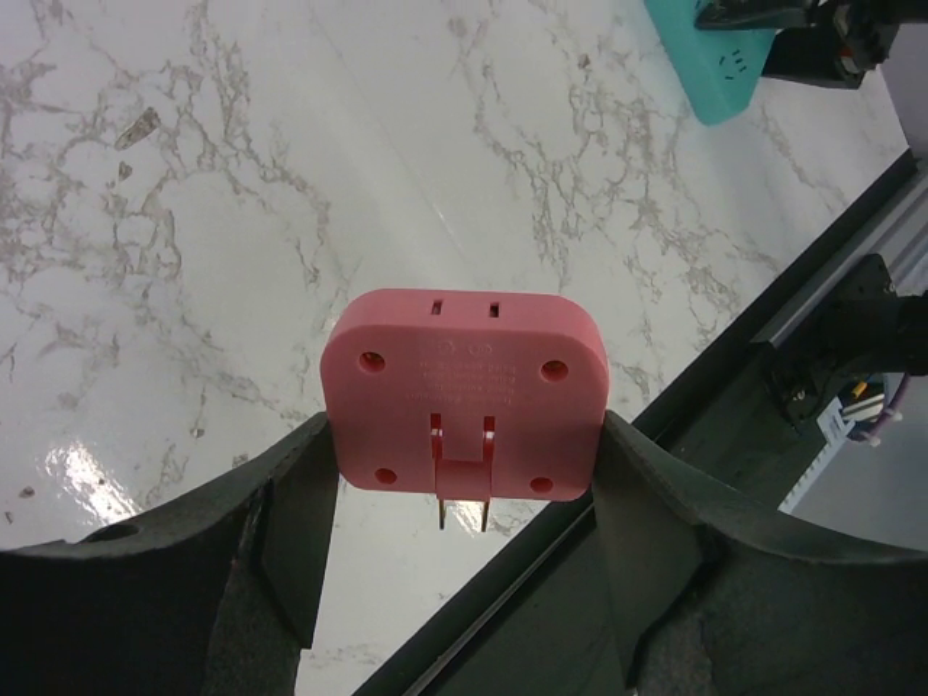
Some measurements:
[request] What translation vector, in m, points from the camera to the teal power strip? Axes: x forward, y right, z down.
[reply] (0.407, 0.177, -0.207)
[request] From the gripper camera's point of view, where exactly is the pink plug? Please answer with x, y, z in m using the axes x forward, y right, z down.
[reply] (0.126, -0.001, 0.010)
